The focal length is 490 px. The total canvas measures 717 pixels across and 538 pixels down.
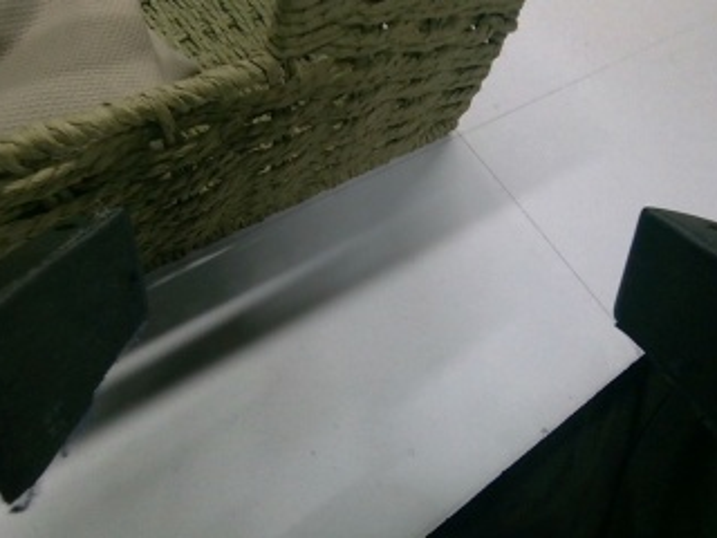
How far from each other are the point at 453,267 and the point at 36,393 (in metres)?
0.136

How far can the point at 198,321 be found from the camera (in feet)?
0.486

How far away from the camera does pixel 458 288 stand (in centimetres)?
17.1

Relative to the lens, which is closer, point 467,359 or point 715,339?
point 715,339

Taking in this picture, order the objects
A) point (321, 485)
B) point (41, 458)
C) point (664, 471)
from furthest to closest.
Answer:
point (664, 471) → point (321, 485) → point (41, 458)

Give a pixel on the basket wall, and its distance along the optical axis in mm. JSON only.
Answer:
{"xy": [238, 144], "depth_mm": 121}

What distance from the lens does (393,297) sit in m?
0.164

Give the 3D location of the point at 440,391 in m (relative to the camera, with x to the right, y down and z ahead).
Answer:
(0.026, 0.038, 0.154)

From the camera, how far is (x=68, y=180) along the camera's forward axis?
97mm

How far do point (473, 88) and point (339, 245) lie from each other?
7.4cm

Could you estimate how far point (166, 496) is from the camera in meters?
0.127

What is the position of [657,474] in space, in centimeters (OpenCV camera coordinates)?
(9.7, 6.6, 15.9)

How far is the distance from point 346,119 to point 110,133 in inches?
2.68

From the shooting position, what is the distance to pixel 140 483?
5.00 inches

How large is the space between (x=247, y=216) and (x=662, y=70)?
0.733 ft

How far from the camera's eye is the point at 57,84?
10.0 centimetres

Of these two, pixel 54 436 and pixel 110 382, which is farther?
pixel 110 382

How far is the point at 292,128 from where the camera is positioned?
0.424 ft
